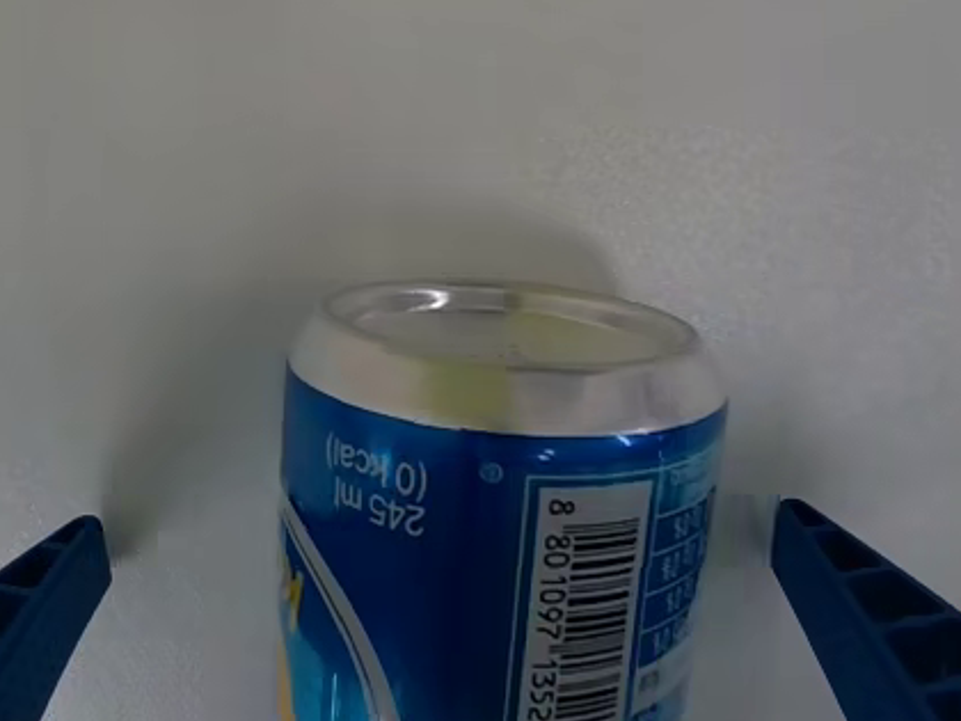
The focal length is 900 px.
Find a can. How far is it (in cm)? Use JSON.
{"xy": [490, 566], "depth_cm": 8.7}
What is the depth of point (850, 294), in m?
0.13
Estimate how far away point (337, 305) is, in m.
0.13
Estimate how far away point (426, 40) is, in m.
0.13
